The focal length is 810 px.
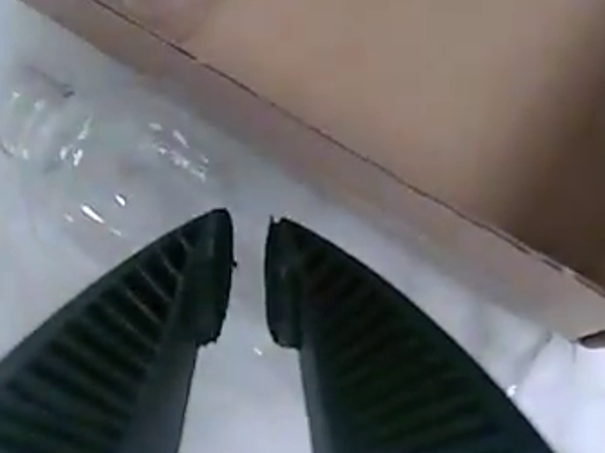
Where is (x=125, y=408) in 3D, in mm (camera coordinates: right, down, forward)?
(-20, 21, 96)

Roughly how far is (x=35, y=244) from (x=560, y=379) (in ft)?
0.419

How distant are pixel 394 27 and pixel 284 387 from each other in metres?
0.095

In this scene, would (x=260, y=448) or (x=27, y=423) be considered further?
(x=260, y=448)

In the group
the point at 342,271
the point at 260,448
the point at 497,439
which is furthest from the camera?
the point at 260,448

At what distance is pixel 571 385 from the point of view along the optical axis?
180 mm

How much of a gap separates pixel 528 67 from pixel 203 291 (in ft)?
0.384

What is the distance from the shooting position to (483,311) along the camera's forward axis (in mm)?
185

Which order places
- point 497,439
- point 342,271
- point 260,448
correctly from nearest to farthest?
1. point 497,439
2. point 342,271
3. point 260,448

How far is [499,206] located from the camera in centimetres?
19.3

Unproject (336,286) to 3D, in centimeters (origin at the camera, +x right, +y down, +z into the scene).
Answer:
(0.5, 0.9, 12.5)

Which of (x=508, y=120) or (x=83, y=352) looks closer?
(x=83, y=352)

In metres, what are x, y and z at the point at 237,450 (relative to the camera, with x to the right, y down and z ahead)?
(-0.015, 0.050, 0.187)

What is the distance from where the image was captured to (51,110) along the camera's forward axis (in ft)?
0.693

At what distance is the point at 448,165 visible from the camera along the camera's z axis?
0.197 meters

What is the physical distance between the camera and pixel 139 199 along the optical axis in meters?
0.202

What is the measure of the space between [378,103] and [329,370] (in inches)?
4.30

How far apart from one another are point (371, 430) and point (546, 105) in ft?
0.421

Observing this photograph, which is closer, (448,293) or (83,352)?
(83,352)

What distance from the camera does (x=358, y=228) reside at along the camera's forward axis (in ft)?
0.632

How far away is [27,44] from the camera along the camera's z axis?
0.218 m

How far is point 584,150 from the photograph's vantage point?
0.195 meters

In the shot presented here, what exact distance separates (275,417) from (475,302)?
0.170ft
